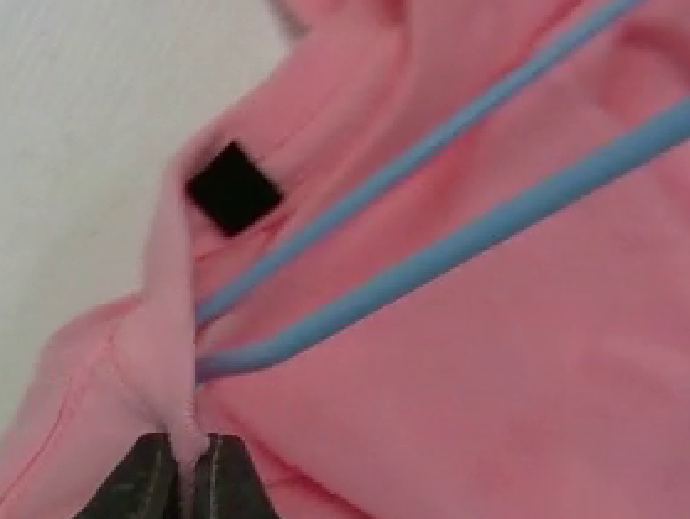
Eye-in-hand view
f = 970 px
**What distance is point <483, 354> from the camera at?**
around 22.4 centimeters

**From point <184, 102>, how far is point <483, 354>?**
around 11.7 centimeters

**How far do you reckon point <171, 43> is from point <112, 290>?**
around 7.3 centimeters

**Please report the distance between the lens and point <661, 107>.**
around 23.4 centimeters

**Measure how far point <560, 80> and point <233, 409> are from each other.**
around 10.6 centimeters

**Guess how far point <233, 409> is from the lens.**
around 22.0 centimeters

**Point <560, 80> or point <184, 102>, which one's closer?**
point <560, 80>

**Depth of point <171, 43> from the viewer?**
around 28.2 centimeters

